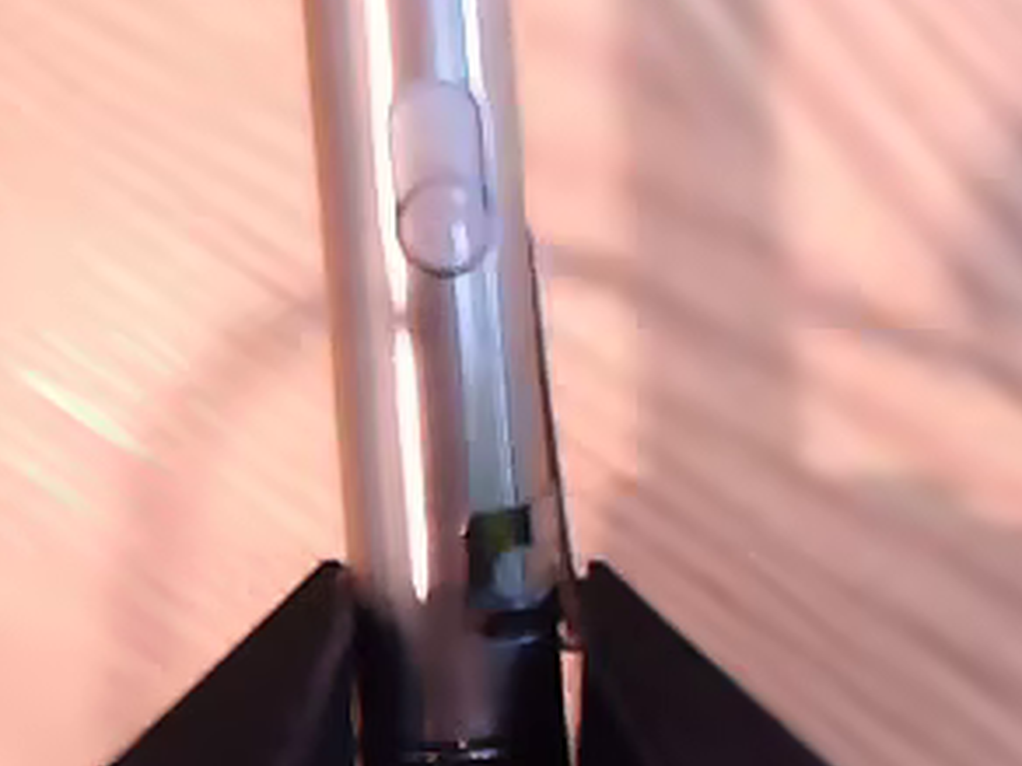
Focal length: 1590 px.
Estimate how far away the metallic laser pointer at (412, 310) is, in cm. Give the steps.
Physical size ≈ 1.7 cm
Edges: (329, 317), (535, 301)
Size in pixels = √((535 - 329)² + (317 - 301)²) = 207 px
Distance from the camera = focal length × physical size / size in pixels = 1590 × 1.7 / 207 = 13.1 cm
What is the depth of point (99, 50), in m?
0.187
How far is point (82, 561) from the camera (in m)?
0.188
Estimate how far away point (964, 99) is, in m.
0.177
